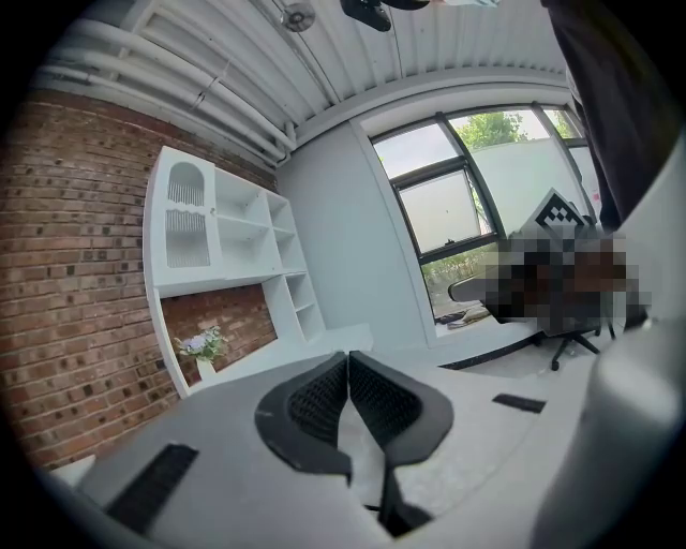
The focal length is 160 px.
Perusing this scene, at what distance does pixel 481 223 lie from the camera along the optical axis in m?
1.34

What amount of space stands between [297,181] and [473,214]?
191.5 cm

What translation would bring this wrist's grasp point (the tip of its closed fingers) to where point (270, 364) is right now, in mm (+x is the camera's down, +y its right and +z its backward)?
(477, -436, -709)

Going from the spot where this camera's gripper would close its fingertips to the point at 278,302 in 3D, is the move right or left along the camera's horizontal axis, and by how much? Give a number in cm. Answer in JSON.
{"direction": "left", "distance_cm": 46.2}

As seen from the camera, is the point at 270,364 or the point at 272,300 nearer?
the point at 270,364

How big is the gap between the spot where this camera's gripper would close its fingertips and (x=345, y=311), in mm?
1412

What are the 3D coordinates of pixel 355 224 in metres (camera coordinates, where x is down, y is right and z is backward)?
(-0.437, 0.096, -1.440)

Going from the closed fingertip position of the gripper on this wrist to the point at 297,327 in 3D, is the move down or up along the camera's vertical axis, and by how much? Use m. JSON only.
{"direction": "down", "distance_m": 0.308}

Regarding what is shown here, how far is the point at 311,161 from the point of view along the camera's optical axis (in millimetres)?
1580

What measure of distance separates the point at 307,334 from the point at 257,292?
53.0 cm

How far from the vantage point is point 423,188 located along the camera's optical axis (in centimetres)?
149.9

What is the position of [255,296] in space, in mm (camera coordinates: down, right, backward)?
(177, -659, -1106)

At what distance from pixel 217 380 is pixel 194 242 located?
624 millimetres

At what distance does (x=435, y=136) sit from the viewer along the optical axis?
1386 millimetres

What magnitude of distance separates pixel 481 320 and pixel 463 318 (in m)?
0.17

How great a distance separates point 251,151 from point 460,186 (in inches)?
84.33

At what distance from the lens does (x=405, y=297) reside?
1328 millimetres

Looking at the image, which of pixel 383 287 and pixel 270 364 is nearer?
pixel 270 364

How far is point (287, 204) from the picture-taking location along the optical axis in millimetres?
1323

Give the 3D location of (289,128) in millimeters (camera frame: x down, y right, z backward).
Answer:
(-1596, -604, -1388)

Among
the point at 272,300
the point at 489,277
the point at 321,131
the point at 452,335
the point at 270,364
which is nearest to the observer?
the point at 489,277

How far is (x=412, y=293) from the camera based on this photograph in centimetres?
131.2

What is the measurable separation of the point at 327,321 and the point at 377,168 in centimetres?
154.0

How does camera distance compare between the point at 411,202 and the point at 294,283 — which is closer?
the point at 294,283

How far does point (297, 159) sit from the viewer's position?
64.52 inches

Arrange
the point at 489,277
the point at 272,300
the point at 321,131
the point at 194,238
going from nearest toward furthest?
the point at 489,277
the point at 194,238
the point at 272,300
the point at 321,131

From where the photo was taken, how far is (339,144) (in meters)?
1.47
